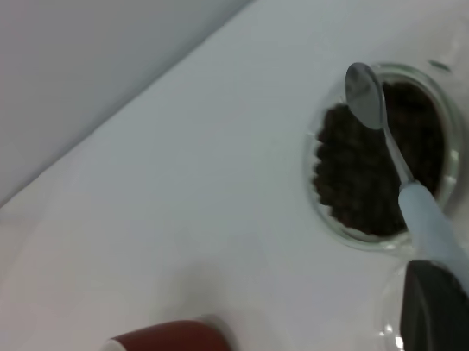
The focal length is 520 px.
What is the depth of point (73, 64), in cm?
53.7
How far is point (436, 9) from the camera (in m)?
0.31
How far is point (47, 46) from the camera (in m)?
0.50
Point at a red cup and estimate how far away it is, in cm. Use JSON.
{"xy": [180, 338], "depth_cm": 39.6}
